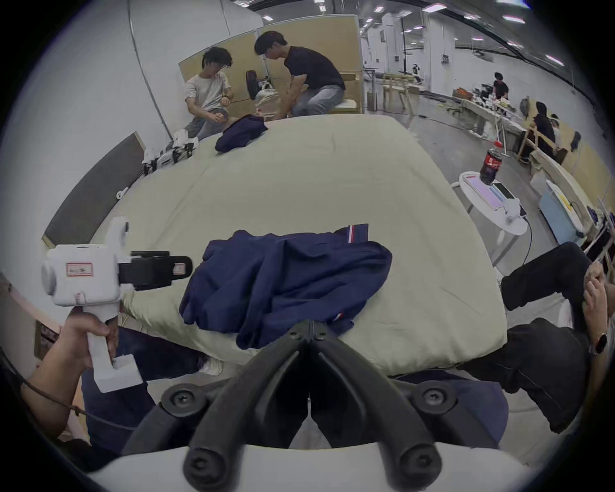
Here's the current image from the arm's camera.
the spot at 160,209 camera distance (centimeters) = 55
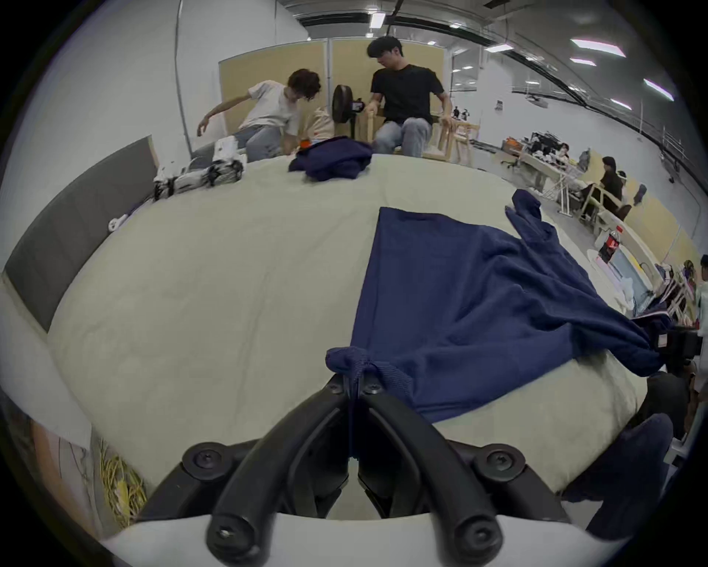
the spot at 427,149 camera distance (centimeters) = 119
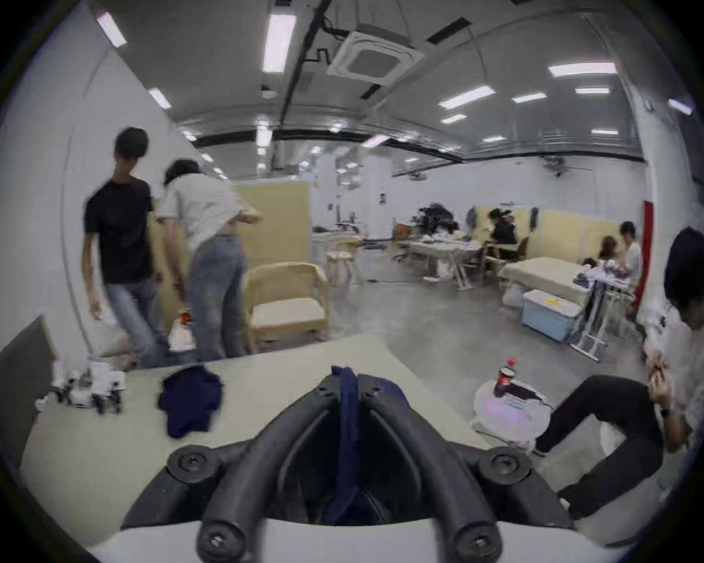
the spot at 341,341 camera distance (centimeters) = 103
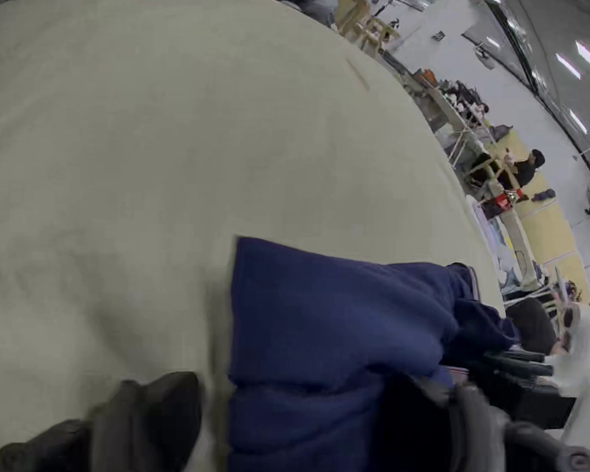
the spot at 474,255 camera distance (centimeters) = 36
